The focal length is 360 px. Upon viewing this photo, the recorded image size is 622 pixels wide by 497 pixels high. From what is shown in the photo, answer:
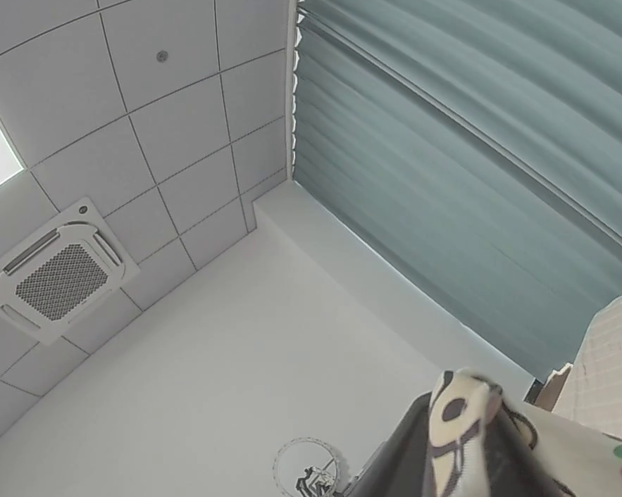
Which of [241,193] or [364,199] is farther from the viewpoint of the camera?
[241,193]

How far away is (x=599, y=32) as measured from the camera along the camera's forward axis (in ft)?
2.92

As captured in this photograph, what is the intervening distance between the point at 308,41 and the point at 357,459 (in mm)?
3032

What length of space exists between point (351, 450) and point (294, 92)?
9.094 ft

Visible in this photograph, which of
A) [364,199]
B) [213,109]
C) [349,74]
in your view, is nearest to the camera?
[349,74]

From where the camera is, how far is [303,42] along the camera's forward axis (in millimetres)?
2304

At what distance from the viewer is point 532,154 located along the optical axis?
1.44 meters

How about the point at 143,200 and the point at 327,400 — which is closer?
the point at 143,200

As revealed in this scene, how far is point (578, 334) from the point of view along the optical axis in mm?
1875

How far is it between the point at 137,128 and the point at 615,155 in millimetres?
2505

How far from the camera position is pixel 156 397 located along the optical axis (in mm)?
2974

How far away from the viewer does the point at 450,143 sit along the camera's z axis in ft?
5.98

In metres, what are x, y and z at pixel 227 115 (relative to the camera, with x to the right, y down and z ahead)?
(-0.617, -0.892, 2.525)

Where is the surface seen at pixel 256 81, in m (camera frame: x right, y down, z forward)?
(-0.432, -1.131, 2.462)

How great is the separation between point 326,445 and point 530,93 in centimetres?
275.8

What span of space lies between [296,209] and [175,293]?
1.34 meters

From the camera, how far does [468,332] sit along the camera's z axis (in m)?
2.78

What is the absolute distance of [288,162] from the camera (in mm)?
3408

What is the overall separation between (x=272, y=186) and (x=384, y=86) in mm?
1769

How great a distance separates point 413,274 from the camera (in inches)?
116.08

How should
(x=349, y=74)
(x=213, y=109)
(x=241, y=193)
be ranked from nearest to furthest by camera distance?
(x=349, y=74)
(x=213, y=109)
(x=241, y=193)

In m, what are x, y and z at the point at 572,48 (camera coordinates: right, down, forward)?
(0.954, -0.778, 1.012)
